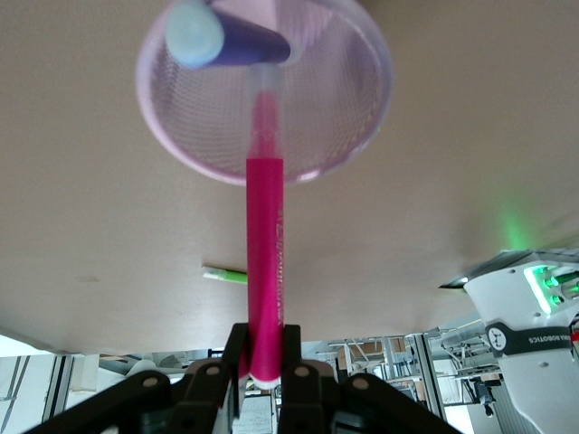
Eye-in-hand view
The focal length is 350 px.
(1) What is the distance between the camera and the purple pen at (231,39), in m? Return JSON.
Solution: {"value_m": 0.09}
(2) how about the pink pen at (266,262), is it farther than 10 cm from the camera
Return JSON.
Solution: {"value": true}
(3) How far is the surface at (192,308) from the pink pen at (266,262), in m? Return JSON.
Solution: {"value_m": 0.61}
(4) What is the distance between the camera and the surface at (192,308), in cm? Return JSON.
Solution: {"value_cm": 70}
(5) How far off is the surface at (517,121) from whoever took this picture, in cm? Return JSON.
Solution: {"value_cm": 28}
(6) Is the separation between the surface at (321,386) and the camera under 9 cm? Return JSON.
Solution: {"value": false}
